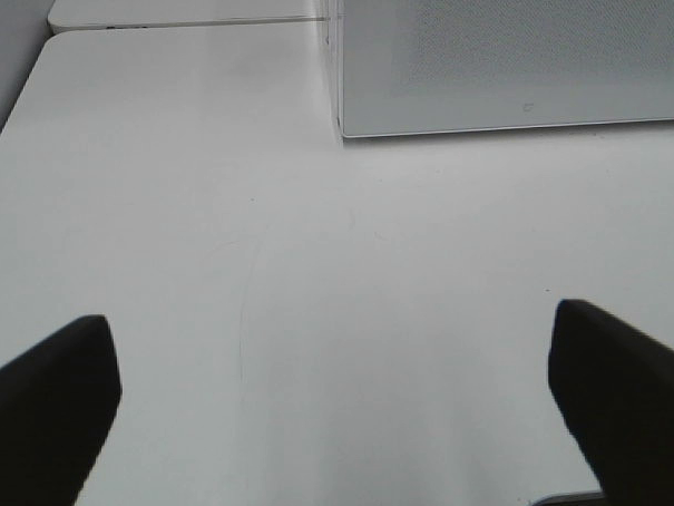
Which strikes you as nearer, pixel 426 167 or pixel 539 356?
pixel 539 356

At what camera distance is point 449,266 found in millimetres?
441

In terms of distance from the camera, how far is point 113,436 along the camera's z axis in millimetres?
363

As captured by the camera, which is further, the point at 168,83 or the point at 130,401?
the point at 168,83

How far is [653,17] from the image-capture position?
0.449m

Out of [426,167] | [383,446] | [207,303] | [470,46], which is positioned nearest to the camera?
[383,446]

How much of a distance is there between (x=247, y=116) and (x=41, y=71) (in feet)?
0.834

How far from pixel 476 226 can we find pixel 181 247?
24.8 centimetres

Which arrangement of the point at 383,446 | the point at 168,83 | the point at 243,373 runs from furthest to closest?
the point at 168,83 → the point at 243,373 → the point at 383,446

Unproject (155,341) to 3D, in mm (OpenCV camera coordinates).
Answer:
(-132, 64, 404)

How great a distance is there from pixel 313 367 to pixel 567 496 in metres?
0.174

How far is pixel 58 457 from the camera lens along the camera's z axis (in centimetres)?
10.0

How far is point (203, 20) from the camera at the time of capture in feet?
2.222

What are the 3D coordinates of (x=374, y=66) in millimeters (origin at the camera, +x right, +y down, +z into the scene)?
(32, -158, 459)

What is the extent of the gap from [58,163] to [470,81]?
15.40 inches

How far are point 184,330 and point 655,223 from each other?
1.289 ft

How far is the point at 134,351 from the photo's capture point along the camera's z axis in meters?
0.399

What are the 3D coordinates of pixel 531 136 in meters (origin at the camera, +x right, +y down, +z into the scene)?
(0.190, -0.114, 0.535)

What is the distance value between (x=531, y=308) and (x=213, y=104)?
376 millimetres

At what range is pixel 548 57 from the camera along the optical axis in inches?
18.55

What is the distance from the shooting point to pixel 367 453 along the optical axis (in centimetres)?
35.4

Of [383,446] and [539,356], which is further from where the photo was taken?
[539,356]

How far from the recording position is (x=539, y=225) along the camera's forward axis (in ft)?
1.529
